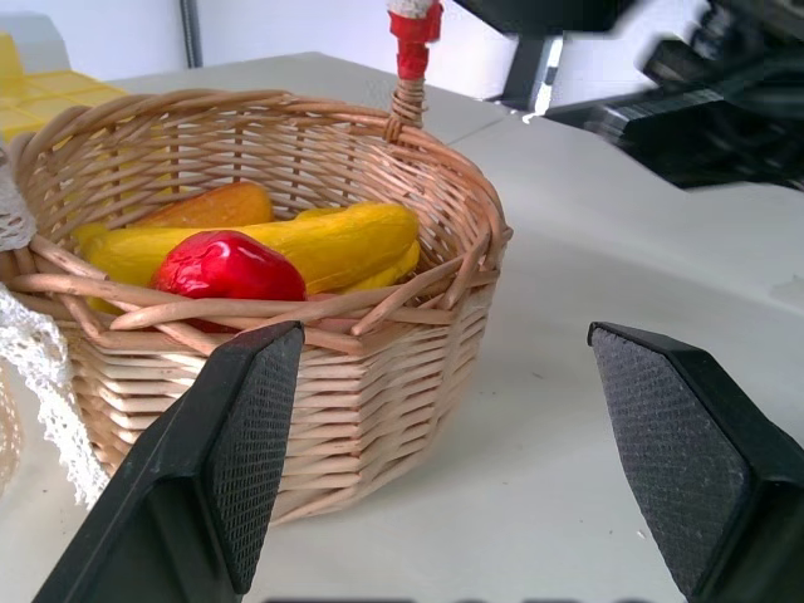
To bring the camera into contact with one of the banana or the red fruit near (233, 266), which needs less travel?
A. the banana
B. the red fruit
B.
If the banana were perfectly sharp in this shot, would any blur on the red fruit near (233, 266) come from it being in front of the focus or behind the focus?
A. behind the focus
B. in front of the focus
B.
